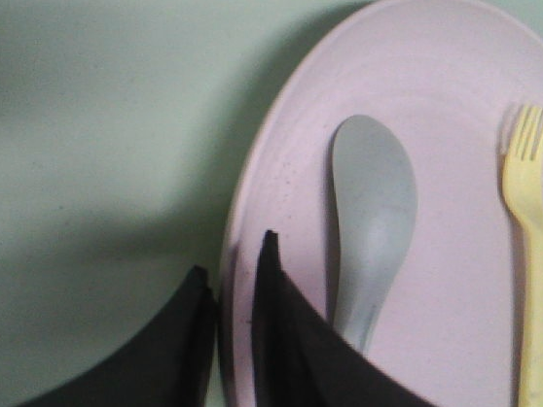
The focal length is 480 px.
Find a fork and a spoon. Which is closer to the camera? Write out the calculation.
Fork: at (522, 180), depth ≈ 22.4 cm
Spoon: at (373, 170), depth ≈ 17.4 cm
Depths: 17.4 < 22.4
Closer: spoon
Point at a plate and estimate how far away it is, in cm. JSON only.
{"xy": [440, 65], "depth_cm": 19.5}
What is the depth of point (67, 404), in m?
0.06
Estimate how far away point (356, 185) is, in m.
0.17
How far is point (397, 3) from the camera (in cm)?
16.9
